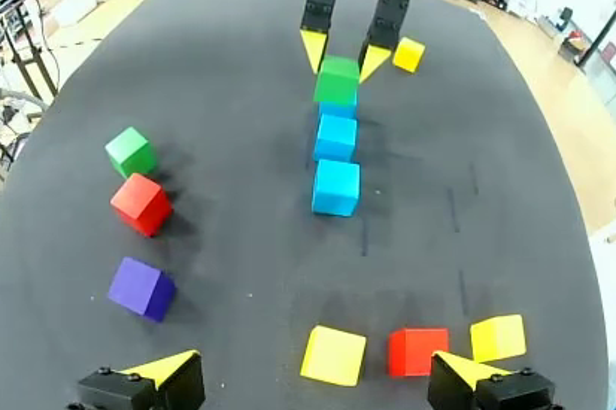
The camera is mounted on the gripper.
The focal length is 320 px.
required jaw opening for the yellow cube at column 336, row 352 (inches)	1.3
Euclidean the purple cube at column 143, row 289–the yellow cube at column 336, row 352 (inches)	4.8
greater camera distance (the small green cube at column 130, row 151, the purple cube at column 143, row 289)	small green cube
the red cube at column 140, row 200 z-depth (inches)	7.4
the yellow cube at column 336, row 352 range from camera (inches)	6.8
